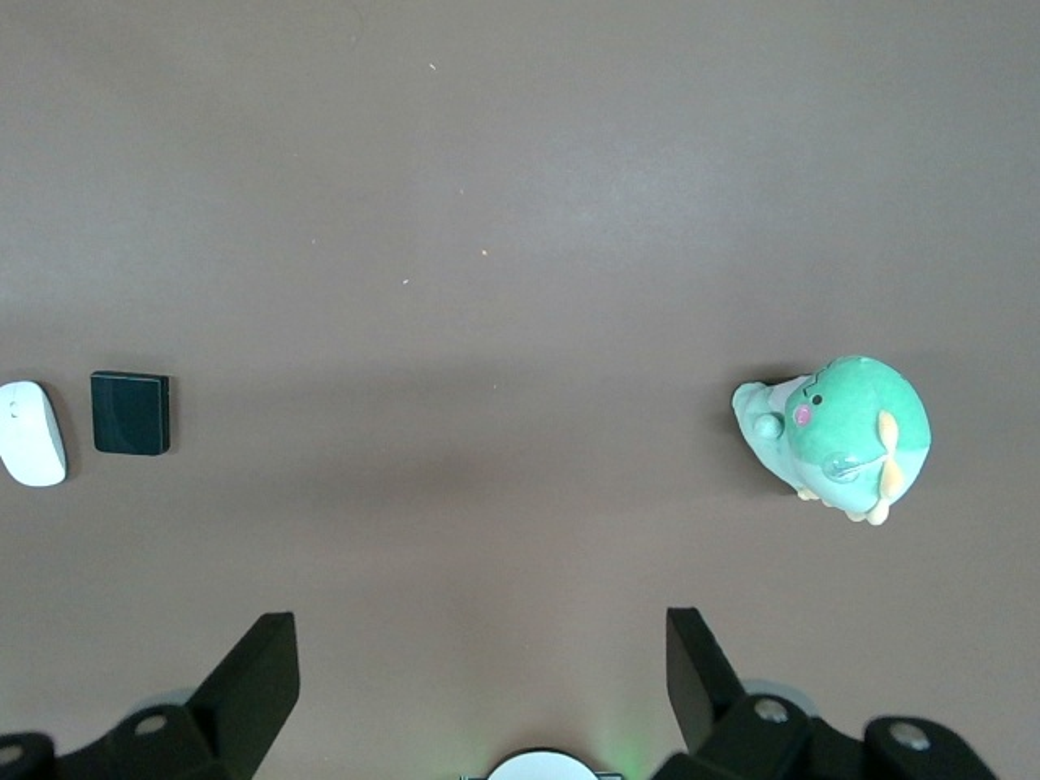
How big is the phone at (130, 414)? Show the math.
True size: about 8.5 cm
Edge pixels: (130, 372), (130, 454)
Size in pixels = 454 - 372 = 82 px
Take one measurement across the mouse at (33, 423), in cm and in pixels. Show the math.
True size: about 11.3 cm
Edge pixels: (33, 382), (33, 486)
Size in pixels = 486 - 382 = 104 px
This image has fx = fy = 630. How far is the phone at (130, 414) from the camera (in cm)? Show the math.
Distance = focal length * true size / size in pixels = 630 * 8.5 / 82 = 65.3 cm
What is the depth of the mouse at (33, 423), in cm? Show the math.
Distance = focal length * true size / size in pixels = 630 * 11.3 / 104 = 68.5 cm
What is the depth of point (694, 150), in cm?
59.5
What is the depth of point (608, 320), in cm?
62.8
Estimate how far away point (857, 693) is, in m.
0.700
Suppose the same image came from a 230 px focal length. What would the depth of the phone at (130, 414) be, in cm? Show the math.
Distance = focal length * true size / size in pixels = 230 * 8.5 / 82 = 23.8 cm
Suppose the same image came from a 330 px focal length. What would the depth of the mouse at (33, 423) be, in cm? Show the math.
Distance = focal length * true size / size in pixels = 330 * 11.3 / 104 = 35.9 cm
